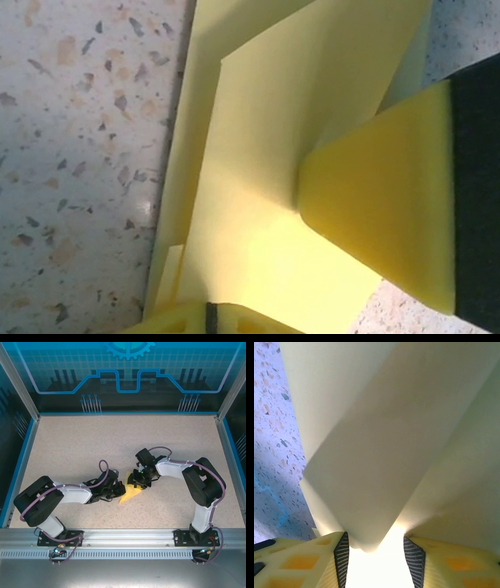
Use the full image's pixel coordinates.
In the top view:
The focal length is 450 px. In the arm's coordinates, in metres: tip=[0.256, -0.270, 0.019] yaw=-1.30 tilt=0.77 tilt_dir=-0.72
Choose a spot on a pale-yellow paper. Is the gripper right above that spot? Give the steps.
Pale-yellow paper: at (299, 117)
Spot straight below the gripper: (186, 314)
Offset right in the picture ≈ 0.029 m
Offset up in the picture ≈ 0.043 m
Picture right, in the arm's axes = (cos(yaw), sin(yaw)) = (cos(-1.30), sin(-1.30)) = (0.267, -0.964)
Picture up, in the arm's axes = (-sin(yaw), cos(yaw)) = (0.964, 0.267)
Move = offset right × picture right + offset up × picture up = 0.029 × (0.267, -0.964) + 0.043 × (0.964, 0.267) = (0.049, -0.016) m
Target = tip + move = (0.256, -0.270) + (0.049, -0.016) = (0.305, -0.286) m
Length of the move = √(0.049² + (-0.016)²) = 0.052 m
Lined up (within 0.02 m)? 0.052 ≥ 0.02, so no
